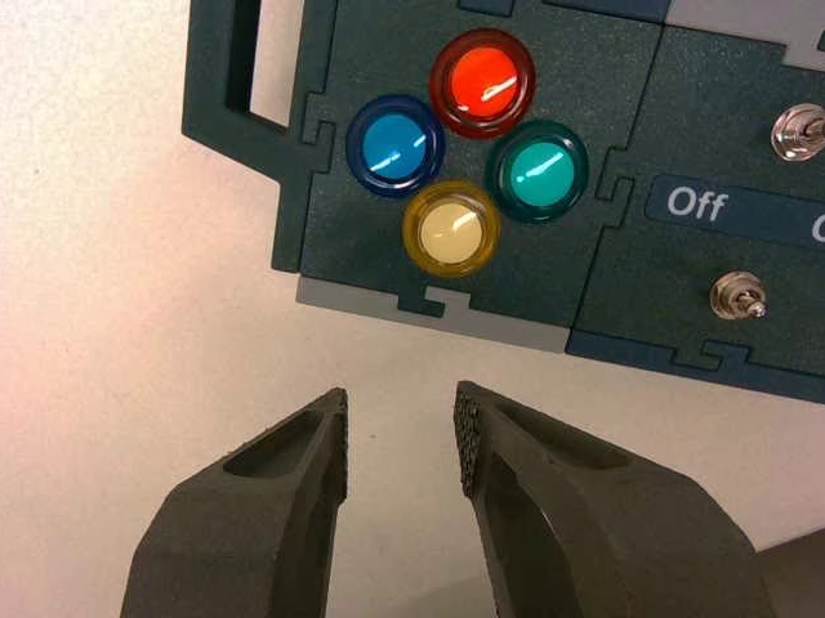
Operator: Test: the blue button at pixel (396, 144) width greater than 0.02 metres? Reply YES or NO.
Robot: YES
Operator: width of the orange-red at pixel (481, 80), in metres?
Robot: 0.032 metres
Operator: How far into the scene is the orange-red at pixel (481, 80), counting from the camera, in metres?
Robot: 0.167 metres
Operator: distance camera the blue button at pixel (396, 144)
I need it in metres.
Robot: 0.174 metres
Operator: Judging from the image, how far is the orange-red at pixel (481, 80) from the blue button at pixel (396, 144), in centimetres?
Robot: 3.1 centimetres
